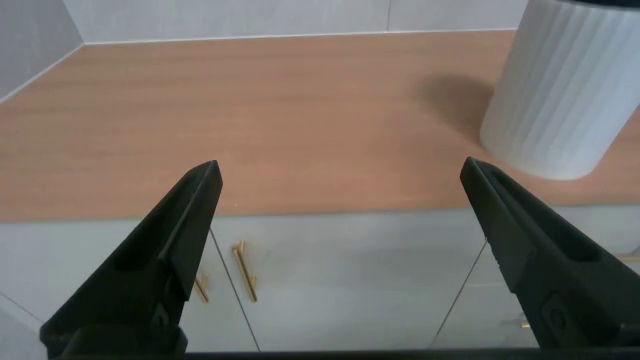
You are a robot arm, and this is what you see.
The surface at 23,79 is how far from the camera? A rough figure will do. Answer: Approximately 63 cm
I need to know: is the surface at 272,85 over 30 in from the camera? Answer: Nope
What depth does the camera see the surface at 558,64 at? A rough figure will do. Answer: Approximately 33 cm
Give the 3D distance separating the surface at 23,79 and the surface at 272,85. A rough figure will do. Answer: Approximately 50 cm
